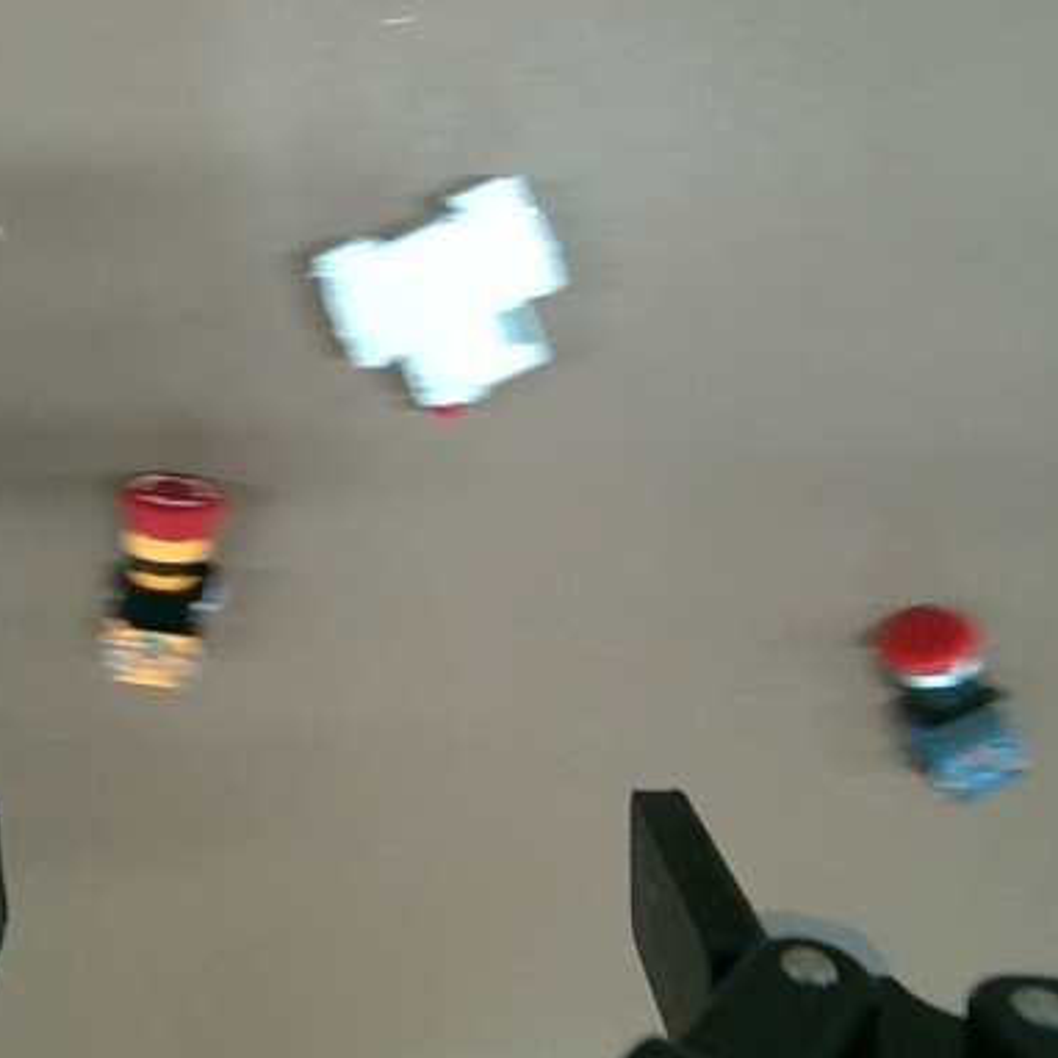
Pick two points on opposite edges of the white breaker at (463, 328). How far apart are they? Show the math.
Real size ≈ 6.5 cm
Edge pixels: (417, 224), (492, 391)
Apparent size = √((492 - 417)² + (391 - 224)²) = 183 px
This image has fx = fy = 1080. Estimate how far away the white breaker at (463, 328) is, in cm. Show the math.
Depth = focal length × real size / apparent size = 1080 × 6.5 / 183 = 38.4 cm
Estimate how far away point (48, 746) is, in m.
0.44
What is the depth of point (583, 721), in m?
0.46
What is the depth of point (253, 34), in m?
0.39
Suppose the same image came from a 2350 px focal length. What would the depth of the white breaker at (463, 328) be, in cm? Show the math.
Depth = focal length × real size / apparent size = 2350 × 6.5 / 183 = 83.5 cm
